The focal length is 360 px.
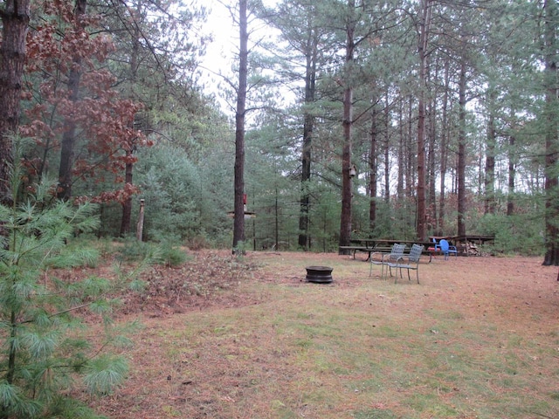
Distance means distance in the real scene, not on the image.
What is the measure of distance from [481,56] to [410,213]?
1013 centimetres

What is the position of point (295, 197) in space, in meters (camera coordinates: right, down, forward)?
(0.78, -0.57, 17.33)

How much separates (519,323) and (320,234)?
1266 centimetres

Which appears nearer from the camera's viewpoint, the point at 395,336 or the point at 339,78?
the point at 395,336

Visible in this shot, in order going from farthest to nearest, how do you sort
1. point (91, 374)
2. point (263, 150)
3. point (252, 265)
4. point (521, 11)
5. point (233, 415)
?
point (263, 150), point (252, 265), point (521, 11), point (233, 415), point (91, 374)

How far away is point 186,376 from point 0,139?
2.72 meters

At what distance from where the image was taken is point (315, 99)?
17.4 m

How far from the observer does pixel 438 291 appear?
23.1ft

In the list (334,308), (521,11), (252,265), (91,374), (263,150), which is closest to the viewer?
(91,374)

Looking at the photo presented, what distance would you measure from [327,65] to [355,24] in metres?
4.63

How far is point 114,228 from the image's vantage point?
18.5 metres

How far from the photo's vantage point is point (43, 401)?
190 centimetres

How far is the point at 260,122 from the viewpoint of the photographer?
18.0 metres

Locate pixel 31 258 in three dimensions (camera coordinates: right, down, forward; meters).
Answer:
(-1.38, 0.28, 2.00)

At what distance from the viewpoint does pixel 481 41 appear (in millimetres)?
13078

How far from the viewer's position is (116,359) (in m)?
1.97

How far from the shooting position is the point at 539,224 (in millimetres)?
5965

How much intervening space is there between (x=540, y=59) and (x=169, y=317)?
7771mm

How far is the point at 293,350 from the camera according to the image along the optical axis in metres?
3.83

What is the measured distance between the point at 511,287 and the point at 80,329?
823cm

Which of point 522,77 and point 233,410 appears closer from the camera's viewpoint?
point 233,410

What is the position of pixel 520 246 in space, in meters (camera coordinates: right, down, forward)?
(4.06, 0.63, 6.06)

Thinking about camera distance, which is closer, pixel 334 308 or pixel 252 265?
pixel 334 308
